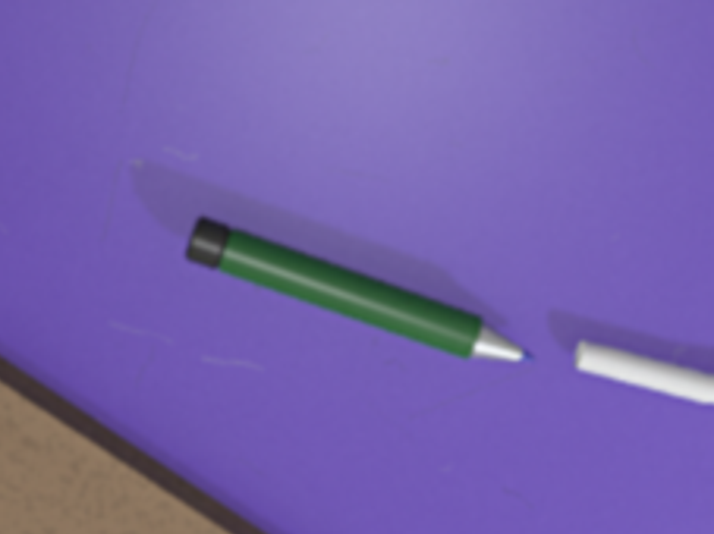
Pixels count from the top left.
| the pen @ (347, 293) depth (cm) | 32.0 |
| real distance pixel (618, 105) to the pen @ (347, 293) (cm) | 7.3 |
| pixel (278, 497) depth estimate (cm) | 34.6 |
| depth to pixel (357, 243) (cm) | 32.8 |
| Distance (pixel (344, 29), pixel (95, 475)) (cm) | 11.9 |
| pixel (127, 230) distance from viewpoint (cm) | 32.8 |
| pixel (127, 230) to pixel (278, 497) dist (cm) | 7.6 |
